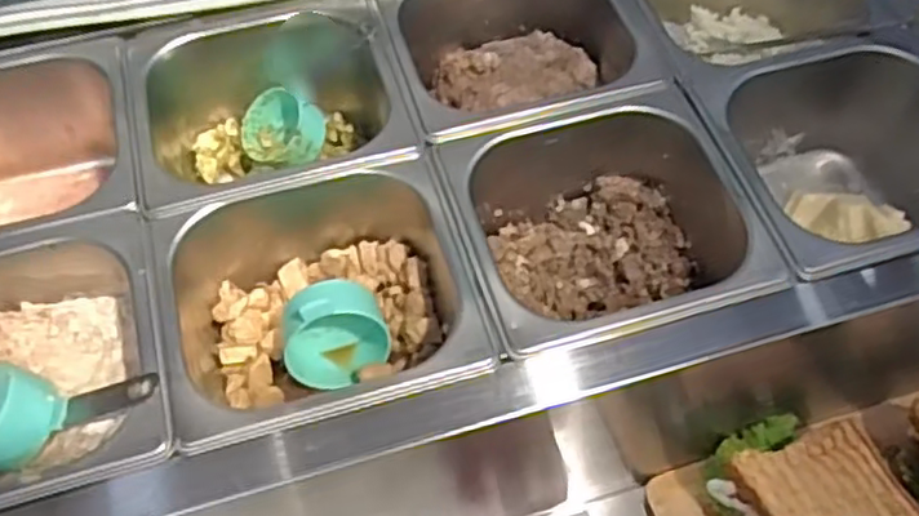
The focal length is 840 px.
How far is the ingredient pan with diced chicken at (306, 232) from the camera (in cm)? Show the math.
Opposite edges: (163, 349), (466, 265)
Physical size ≈ 19.1 cm
Size in the image = sqrt((466 - 163)^2 + (349 - 265)^2) = 314 px
Depth = focal length * physical size / size in the image = 840 * 19.1 / 314 = 51.1 cm
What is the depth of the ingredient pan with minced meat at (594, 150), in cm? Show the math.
Opposite edges: (472, 255), (735, 179)
Physical size ≈ 17.5 cm
Size in the image = sqrt((735 - 472)^2 + (255 - 179)^2) = 274 px
Depth = focal length * physical size / size in the image = 840 * 17.5 / 274 = 53.6 cm
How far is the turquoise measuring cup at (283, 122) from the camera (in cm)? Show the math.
Opposite edges: (240, 127), (326, 126)
Physical size ≈ 6.2 cm
Size in the image = sqrt((326 - 240)^2 + (127 - 126)^2) = 86 px
Depth = focal length * physical size / size in the image = 840 * 6.2 / 86 = 60.6 cm
